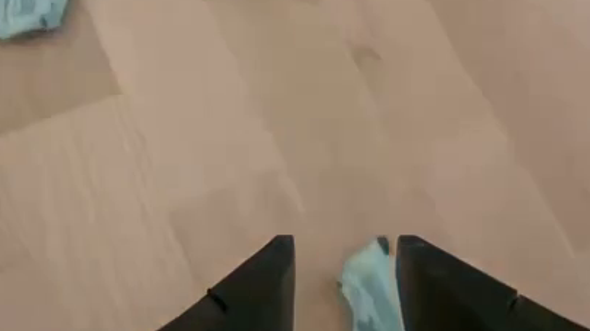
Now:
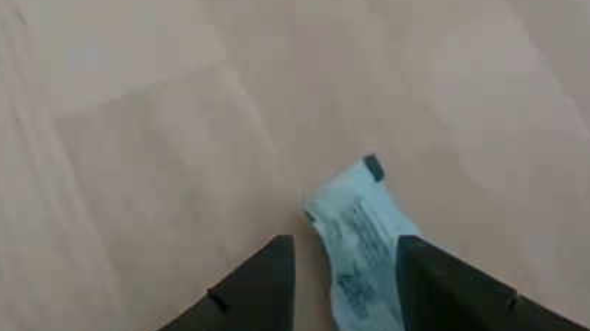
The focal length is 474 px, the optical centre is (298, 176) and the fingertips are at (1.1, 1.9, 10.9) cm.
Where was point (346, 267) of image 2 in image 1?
[363, 317]
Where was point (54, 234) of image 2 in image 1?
[172, 293]
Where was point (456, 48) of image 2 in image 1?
[449, 150]
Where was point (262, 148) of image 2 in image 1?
[307, 232]
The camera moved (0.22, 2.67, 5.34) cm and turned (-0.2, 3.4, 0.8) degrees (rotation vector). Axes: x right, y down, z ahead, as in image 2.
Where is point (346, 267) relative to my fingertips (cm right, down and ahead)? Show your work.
In image 1: (363, 317)
Lens distortion: small
With the camera's turn undone = (363, 317) rotated by (0.2, -3.4, -0.8) degrees = (336, 314)
Disparity in y = 314 - 267 = 47 px
Pixels from centre = 314 - 176 = 138 px
Depth = (focal length × move down - pixels from centre × move ahead) / disparity = (474 × 2.67 - 138 × 5.34) / 47 = (1265.58 - 736.92) / 47 = 528.66 / 47 = 11.2 cm
Right of the camera = (x - centre x) × depth / focal length = (346 - 298) × 11.2 / 474 = 1.1 cm
Down from the camera = (y - centre y) × depth / focal length = (267 - 176) × 11.2 / 474 = 2.2 cm
From the fingertips = (right, down, depth) - fingertips = (1.1, 2.2, 11.2) - (1.1, 1.9, 10.9) = (0.0, 0.3, 0.3) cm
Between the fingers? yes
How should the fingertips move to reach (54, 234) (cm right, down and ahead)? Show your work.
In image 1: (172, 293)
Lens distortion: small
With the camera's turn undone = (172, 293) rotated by (0.2, -3.4, -0.8) degrees = (143, 295)
Disparity in x = 143 - 54 = 89 px
Pixels from centre = 143 - 298 = -155 px
Depth = (focal length × move right - pixels from centre × move ahead) / disparity = (474 × 0.22 - (-155) × 5.34) / 89 = (104.28 - (-827.7)) / 89 = 931.98 / 89 = 10.5 cm
Right of the camera = (x - centre x) × depth / focal length = (54 - 298) × 10.5 / 474 = -5.4 cm
Down from the camera = (y - centre y) × depth / focal length = (234 - 176) × 10.5 / 474 = 1.3 cm
From the fingertips = (right, down, depth) - fingertips = (-5.4, 1.3, 10.5) - (1.1, 1.9, 10.9) = (-6.5, -0.6, -0.4) cm
Between the fingers? no
